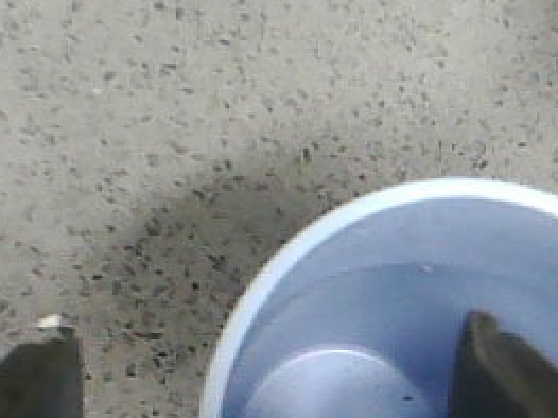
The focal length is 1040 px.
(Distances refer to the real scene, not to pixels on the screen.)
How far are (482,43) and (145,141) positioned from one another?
0.091 metres

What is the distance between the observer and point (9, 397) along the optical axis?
101 mm

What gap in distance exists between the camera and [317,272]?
17.4cm

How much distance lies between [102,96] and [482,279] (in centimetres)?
11.3

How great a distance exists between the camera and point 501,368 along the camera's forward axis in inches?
4.21

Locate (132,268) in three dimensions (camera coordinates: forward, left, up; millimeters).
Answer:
(244, 34, -14)

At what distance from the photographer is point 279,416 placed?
23.7cm

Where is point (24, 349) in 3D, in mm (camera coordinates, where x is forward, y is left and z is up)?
(113, 27, -15)

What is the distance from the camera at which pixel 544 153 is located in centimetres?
26.4

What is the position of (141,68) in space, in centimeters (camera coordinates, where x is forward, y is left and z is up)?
(25.5, 3.4, 3.5)

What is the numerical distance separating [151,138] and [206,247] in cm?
3.0

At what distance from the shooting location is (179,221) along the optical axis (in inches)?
9.77

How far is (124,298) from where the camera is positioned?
0.243 metres

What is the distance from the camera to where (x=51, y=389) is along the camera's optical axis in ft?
0.346

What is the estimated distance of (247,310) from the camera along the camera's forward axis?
0.464 ft

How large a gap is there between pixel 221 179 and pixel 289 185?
0.017m

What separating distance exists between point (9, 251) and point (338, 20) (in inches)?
3.93

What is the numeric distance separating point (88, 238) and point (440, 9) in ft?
0.353
